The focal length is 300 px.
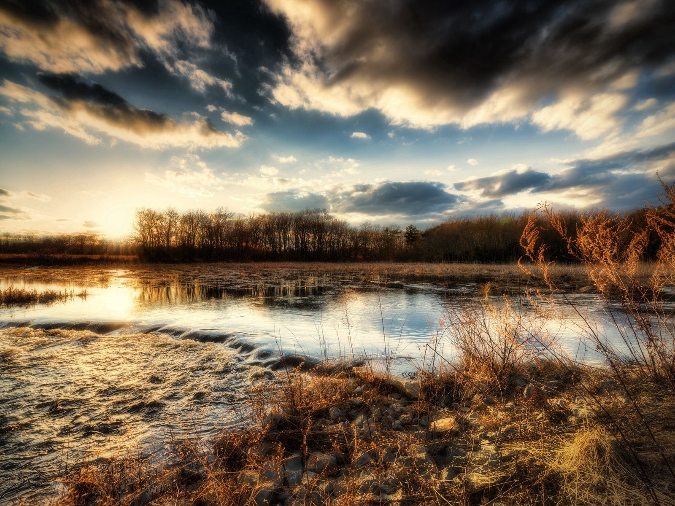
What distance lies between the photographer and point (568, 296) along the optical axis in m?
14.7

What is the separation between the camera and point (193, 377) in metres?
5.58

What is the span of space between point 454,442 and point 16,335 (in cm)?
1139

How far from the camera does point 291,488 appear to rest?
2.73 meters

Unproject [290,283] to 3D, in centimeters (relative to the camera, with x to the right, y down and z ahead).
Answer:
(-364, 233, 2214)

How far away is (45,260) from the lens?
3970 cm

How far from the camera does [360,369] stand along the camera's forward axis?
5506 millimetres

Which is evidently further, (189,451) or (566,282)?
(566,282)

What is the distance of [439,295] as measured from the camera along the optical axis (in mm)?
15545

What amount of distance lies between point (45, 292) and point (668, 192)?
21.6 m

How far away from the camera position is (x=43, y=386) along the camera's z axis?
16.1ft

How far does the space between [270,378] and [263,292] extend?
39.6ft

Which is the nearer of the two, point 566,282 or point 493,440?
point 493,440

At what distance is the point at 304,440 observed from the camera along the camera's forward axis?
281 cm

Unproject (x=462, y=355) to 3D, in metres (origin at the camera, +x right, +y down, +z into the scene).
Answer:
(2.30, 1.94, 5.92)

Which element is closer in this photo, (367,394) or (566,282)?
(367,394)

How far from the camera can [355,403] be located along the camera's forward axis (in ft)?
14.2

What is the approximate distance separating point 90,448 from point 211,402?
159 cm

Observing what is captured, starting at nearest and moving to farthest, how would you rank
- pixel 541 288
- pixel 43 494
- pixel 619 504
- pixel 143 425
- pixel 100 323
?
pixel 619 504, pixel 43 494, pixel 143 425, pixel 100 323, pixel 541 288

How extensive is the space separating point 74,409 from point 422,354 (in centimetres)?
637

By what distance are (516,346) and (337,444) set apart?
3.21 metres

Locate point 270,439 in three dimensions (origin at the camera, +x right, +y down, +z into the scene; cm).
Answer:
(-81, 221, 350)

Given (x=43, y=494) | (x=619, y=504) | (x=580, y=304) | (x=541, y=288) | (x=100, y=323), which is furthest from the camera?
(x=541, y=288)
